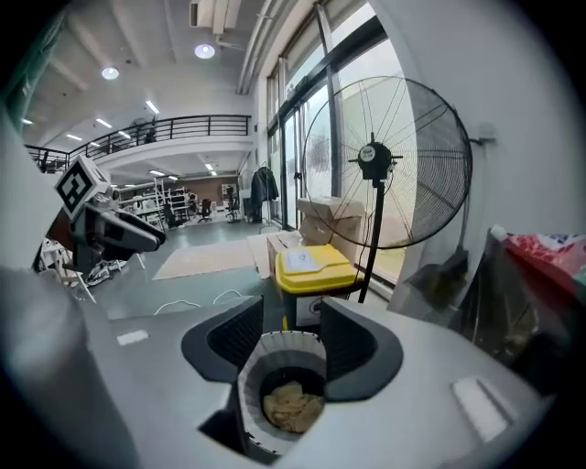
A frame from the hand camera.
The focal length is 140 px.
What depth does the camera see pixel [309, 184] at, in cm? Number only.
209.6
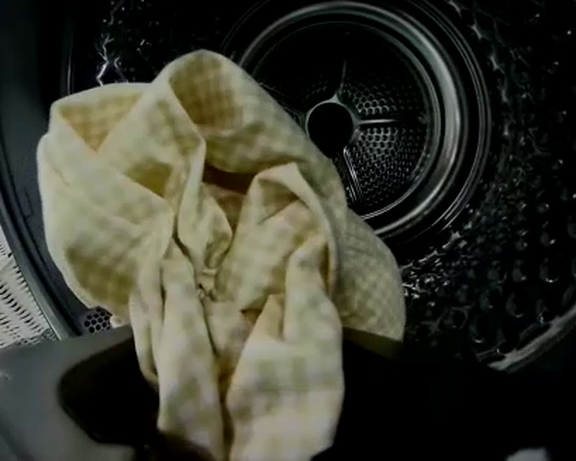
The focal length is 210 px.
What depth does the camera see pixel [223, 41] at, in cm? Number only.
31.4
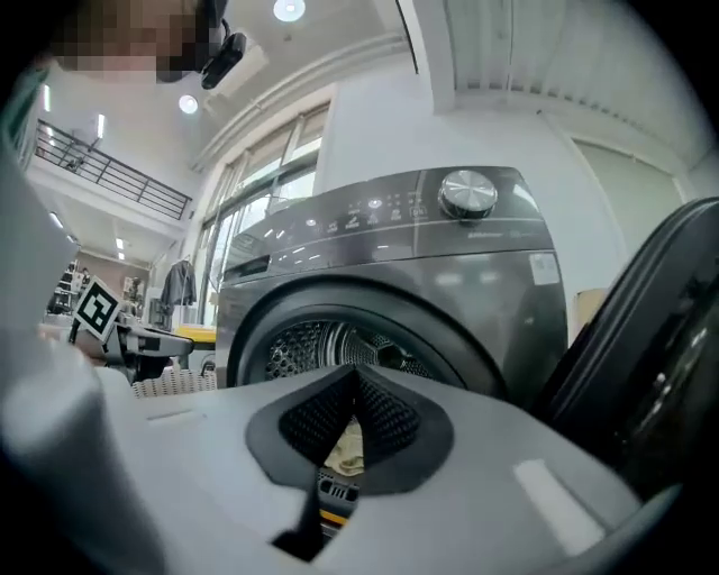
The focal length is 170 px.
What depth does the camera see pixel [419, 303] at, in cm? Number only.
17.3
